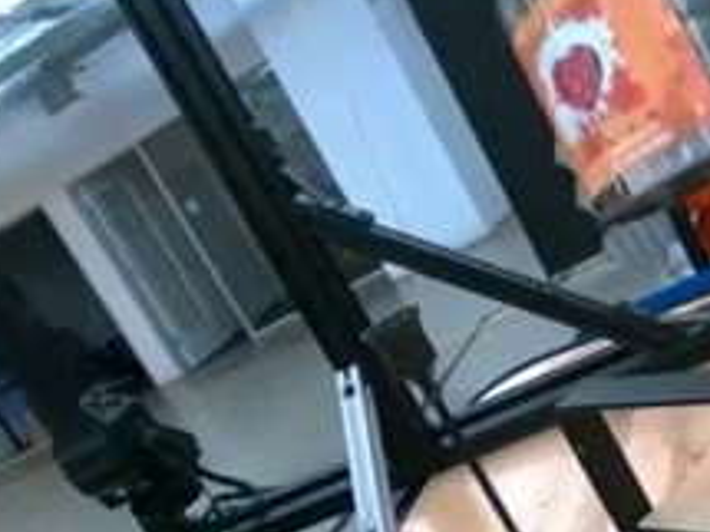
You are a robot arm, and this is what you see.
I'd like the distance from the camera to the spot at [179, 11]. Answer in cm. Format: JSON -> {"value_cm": 80.7}
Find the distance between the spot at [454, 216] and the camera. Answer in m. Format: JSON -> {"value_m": 5.490}
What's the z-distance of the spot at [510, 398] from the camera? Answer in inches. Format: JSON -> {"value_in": 33.4}
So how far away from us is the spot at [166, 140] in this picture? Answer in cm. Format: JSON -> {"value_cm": 521.5}
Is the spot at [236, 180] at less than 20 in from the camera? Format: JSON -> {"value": false}
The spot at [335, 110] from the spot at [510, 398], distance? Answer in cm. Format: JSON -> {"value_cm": 481.2}
